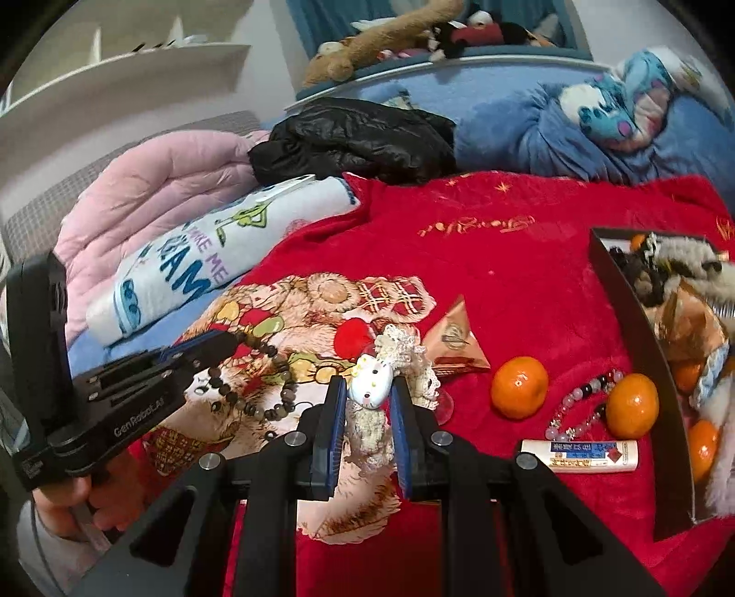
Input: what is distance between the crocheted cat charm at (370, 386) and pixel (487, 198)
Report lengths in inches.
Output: It's about 20 inches.
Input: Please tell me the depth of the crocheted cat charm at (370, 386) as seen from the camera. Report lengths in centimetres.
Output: It's about 11 centimetres away.
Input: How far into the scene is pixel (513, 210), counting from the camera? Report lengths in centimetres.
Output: Its depth is about 42 centimetres.
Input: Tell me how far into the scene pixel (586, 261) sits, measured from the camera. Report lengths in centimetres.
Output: Looks like 25 centimetres.
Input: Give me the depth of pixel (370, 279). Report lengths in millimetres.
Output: Depth: 338 millimetres.
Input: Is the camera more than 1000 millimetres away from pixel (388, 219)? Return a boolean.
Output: false
